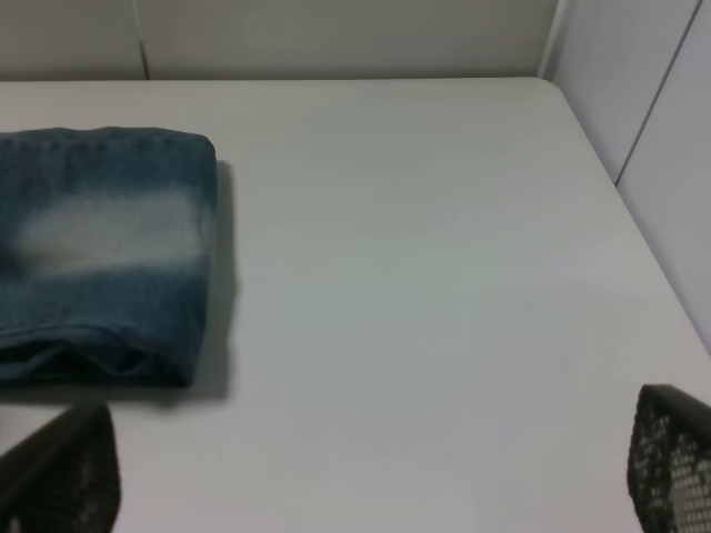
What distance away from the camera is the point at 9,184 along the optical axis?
50.1 cm

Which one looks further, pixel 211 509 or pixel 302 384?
pixel 302 384

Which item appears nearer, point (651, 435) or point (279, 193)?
point (651, 435)

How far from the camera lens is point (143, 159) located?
52.1cm

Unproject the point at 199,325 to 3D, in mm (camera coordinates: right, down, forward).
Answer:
(-100, 37, 423)

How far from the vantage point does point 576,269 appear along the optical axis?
0.515 metres

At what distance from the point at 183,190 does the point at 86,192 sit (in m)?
0.070

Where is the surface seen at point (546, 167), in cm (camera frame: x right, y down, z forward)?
(16.5, -8.8, 60.1)

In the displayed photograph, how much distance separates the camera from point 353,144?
0.604m

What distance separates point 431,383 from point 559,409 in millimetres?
81

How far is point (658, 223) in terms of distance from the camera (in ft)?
1.774

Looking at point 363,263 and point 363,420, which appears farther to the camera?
point 363,263

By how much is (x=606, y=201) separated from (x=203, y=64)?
0.397m

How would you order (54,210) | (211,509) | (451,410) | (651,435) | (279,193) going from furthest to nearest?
1. (279,193)
2. (54,210)
3. (451,410)
4. (211,509)
5. (651,435)

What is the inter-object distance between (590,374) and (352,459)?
0.169 m

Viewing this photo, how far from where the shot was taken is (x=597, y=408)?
429 mm

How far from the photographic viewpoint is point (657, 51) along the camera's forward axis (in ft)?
1.747

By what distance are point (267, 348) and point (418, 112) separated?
30.6 cm

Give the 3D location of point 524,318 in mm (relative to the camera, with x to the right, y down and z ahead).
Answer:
(116, 37, 478)

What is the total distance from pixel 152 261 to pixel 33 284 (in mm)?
75

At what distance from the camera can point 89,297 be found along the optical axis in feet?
1.383

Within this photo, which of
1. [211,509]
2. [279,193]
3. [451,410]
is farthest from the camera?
[279,193]

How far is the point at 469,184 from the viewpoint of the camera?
576 mm
